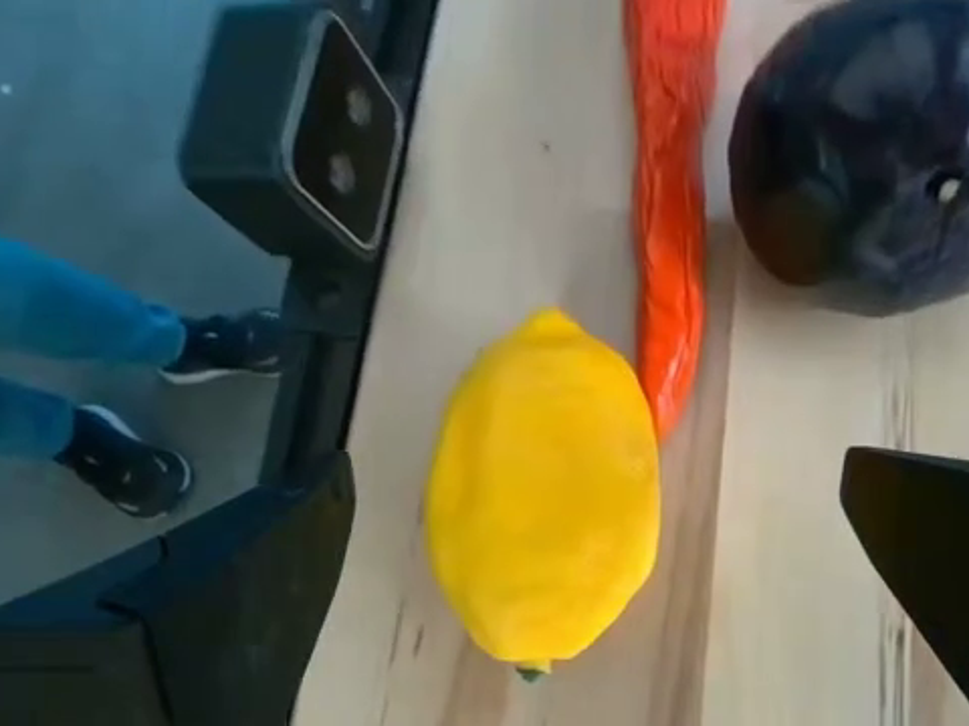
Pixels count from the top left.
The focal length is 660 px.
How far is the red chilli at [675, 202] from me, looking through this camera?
162 mm
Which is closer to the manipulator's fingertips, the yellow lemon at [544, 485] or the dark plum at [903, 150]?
The yellow lemon
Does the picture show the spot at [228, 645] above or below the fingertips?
Below
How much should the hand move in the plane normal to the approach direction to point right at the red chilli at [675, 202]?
Right: 22 mm; up: 36 mm
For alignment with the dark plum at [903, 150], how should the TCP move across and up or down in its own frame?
Right: 54 mm; up: 51 mm
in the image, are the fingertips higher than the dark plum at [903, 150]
No
